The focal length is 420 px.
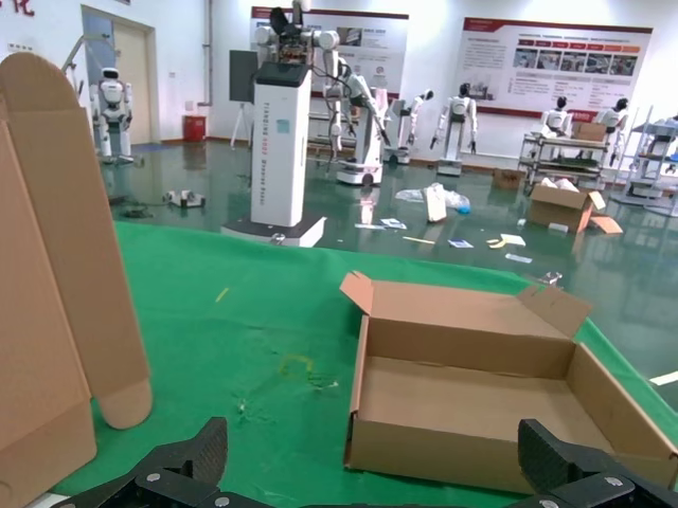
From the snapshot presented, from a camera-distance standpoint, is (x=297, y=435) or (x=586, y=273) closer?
(x=297, y=435)

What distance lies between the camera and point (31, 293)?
301 mm

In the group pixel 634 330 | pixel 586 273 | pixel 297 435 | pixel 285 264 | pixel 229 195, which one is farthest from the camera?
pixel 229 195

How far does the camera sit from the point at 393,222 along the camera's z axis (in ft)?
12.27

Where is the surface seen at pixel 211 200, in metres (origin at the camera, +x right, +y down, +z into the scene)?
(-1.179, -0.509, 3.765)

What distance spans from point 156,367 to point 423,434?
11.65 inches

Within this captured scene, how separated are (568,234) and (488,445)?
388.7cm

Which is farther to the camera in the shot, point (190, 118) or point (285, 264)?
point (190, 118)

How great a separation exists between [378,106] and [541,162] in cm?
210.2

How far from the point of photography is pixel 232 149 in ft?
20.17

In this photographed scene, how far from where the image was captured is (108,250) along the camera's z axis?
336mm

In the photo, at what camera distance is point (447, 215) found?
4.12m

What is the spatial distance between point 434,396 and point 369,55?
6.18 metres

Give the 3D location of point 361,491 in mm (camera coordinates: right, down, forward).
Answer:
(16, 184, 322)

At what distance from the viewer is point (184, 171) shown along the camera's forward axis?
15.319 ft

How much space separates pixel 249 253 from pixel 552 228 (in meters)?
3.75

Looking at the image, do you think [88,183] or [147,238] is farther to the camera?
[147,238]

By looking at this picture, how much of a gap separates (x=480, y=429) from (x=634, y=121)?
6142 mm

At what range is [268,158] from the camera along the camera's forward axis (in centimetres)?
269.1

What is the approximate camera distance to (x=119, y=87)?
13.921ft

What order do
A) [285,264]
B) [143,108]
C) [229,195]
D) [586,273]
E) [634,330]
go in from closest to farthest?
[285,264], [634,330], [586,273], [229,195], [143,108]

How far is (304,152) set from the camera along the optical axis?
2822mm

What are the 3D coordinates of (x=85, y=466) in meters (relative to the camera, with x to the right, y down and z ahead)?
(-0.201, 0.165, 0.322)
